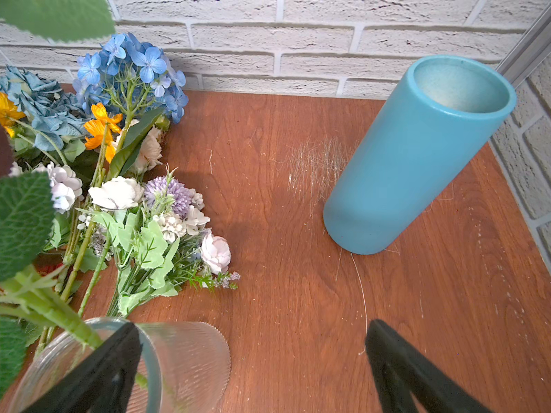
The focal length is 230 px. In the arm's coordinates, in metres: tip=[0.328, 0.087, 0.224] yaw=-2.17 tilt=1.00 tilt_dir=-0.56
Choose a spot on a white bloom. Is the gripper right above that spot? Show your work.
White bloom: pixel (120, 192)
Going straight down, the gripper lands at: (261, 341)
Error right in the image: about -0.157 m
Error up in the image: about 0.141 m
Image right, in the arm's axes = (cos(yaw), sin(yaw)) = (cos(-2.17), sin(-2.17)) = (-0.564, -0.826)
Image up, in the arm's axes = (-sin(yaw), cos(yaw)) = (0.826, -0.564)
Move = error right * image right + error up * image up = -0.157 * (-0.564, -0.826) + 0.141 * (0.826, -0.564) = (0.205, 0.050) m
New position = tip + move = (0.328, 0.087) + (0.205, 0.050) = (0.533, 0.137) m
Length of the move = sqrt(0.205^2 + 0.050^2) = 0.211 m
Lined up (within 0.02 m)? 0.211 >= 0.02, so no
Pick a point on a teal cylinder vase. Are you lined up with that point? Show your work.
Teal cylinder vase: pixel (377, 181)
Going straight down, the gripper lands at: (261, 341)
Error right in the image: about 0.117 m
Error up in the image: about 0.123 m
Image right, in the arm's axes = (cos(yaw), sin(yaw)) = (cos(-2.17), sin(-2.17)) = (-0.564, -0.826)
Image up, in the arm's axes = (-sin(yaw), cos(yaw)) = (0.826, -0.564)
Move = error right * image right + error up * image up = 0.117 * (-0.564, -0.826) + 0.123 * (0.826, -0.564) = (0.036, -0.166) m
New position = tip + move = (0.328, 0.087) + (0.036, -0.166) = (0.364, -0.079) m
Length of the move = sqrt(0.036^2 + (-0.166)^2) = 0.170 m
Lined up (within 0.02 m)? 0.170 >= 0.02, so no
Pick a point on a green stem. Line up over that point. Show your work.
Green stem: pixel (106, 248)
Going straight down, the gripper lands at: (261, 341)
Error right in the image: about -0.198 m
Error up in the image: about 0.101 m
Image right, in the arm's axes = (cos(yaw), sin(yaw)) = (cos(-2.17), sin(-2.17)) = (-0.564, -0.826)
Image up, in the arm's axes = (-sin(yaw), cos(yaw)) = (0.826, -0.564)
Move = error right * image right + error up * image up = -0.198 * (-0.564, -0.826) + 0.101 * (0.826, -0.564) = (0.195, 0.107) m
New position = tip + move = (0.328, 0.087) + (0.195, 0.107) = (0.523, 0.194) m
Length of the move = sqrt(0.195^2 + 0.107^2) = 0.222 m
Lined up before the move (within 0.02 m)? 0.222 >= 0.02, so no
